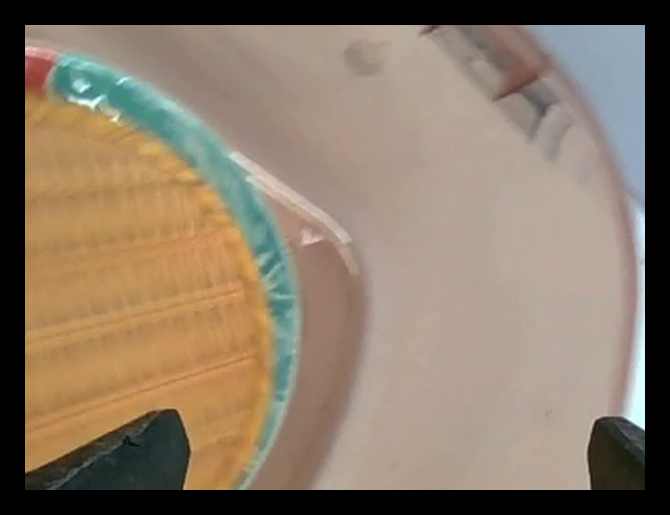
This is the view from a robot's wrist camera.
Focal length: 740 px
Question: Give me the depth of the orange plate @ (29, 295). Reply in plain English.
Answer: 11.4 inches, roughly.

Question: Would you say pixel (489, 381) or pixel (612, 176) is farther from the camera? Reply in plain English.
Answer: Pixel (612, 176), it's more distant.

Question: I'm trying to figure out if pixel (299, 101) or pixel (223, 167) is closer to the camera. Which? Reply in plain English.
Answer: Pixel (223, 167) is nearer.

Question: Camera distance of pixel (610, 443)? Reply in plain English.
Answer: It's 5.0 inches away.

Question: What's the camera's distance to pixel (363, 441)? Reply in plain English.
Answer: I'd estimate 16.1 inches.

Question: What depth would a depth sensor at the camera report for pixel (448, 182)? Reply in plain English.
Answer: I'd say 19.0 inches.

